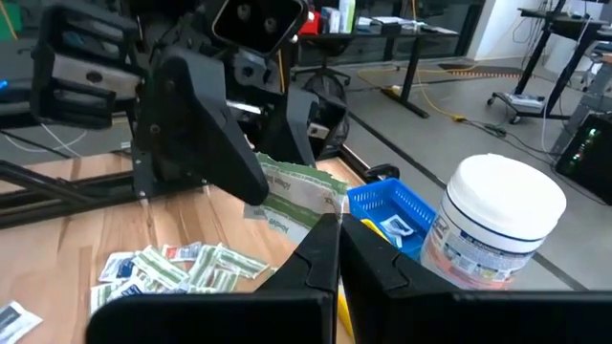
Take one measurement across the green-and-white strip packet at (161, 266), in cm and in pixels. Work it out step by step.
True size ≈ 3.0 cm
Edge pixels: (153, 278), (166, 260)
Size in pixels = √((166 − 153)² + (278 − 260)²) = 22 px
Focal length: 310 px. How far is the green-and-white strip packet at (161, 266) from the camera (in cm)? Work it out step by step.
Depth = focal length × true size ÷ size in pixels = 310 × 3.0 ÷ 22 = 42.3 cm
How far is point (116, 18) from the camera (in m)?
0.138
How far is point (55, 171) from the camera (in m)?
0.591
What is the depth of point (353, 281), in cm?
8.1
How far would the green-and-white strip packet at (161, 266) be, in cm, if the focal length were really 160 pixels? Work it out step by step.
Depth = focal length × true size ÷ size in pixels = 160 × 3.0 ÷ 22 = 21.8 cm
